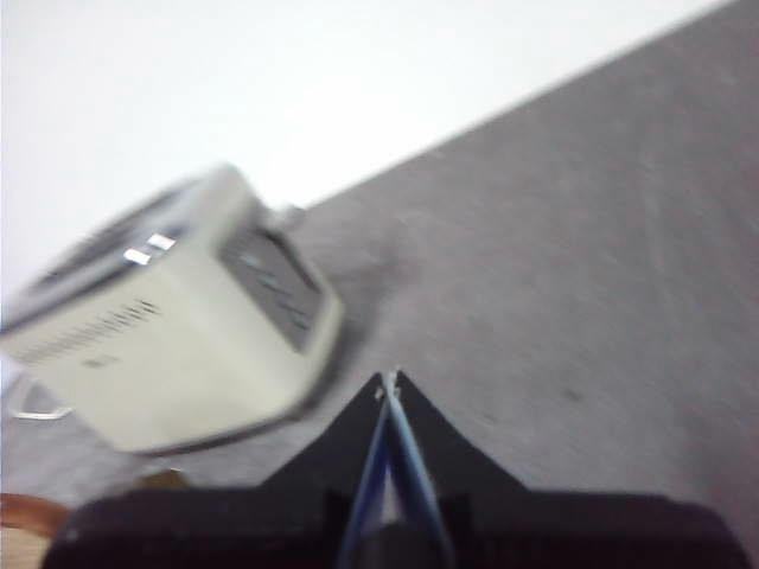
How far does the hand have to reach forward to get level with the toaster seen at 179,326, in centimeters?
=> 23.1 cm.
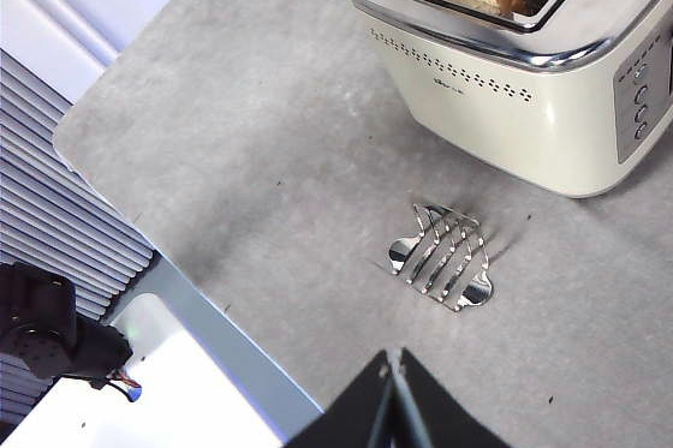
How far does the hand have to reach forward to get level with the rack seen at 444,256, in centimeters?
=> 36.5 cm.
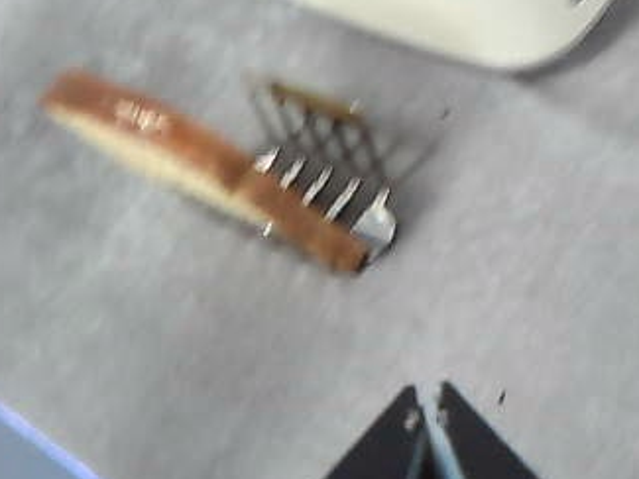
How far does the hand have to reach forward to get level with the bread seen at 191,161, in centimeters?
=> 22.6 cm.
